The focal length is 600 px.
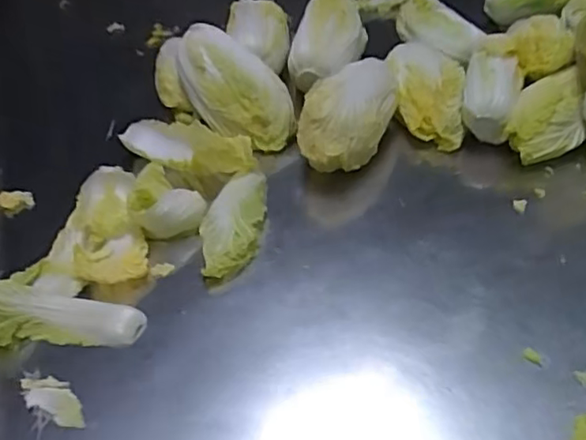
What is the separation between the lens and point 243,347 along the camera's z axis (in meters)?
0.568

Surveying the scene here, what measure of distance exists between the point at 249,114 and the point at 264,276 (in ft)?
0.846

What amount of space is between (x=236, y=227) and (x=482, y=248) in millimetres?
266

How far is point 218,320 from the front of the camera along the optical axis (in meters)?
0.604

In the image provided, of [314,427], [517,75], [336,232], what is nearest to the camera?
[314,427]

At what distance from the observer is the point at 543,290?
0.585 meters

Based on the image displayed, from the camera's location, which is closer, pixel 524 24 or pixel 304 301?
pixel 304 301

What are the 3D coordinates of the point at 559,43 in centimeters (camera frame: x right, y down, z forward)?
(34.6, -22.7, 78.1)

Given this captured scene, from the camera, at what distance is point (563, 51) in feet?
2.555

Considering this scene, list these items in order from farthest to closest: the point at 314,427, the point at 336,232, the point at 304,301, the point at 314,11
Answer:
the point at 314,11 > the point at 336,232 > the point at 304,301 > the point at 314,427

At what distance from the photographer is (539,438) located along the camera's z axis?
1.529 ft

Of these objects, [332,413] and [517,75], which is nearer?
[332,413]

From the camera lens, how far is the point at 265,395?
52.4 centimetres

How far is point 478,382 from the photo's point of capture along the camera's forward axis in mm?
509

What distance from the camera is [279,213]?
706 millimetres

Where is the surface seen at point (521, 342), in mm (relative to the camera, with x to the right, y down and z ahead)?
(217, 116, 544)

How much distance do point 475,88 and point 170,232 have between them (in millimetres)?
416

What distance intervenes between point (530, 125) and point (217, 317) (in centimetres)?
43.5

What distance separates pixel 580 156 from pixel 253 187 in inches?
16.01

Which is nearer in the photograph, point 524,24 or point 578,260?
point 578,260

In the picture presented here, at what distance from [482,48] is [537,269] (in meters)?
0.326

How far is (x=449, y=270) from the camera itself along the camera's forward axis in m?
0.598

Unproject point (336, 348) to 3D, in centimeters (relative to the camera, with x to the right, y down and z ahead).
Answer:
(4.1, 12.2, 55.0)
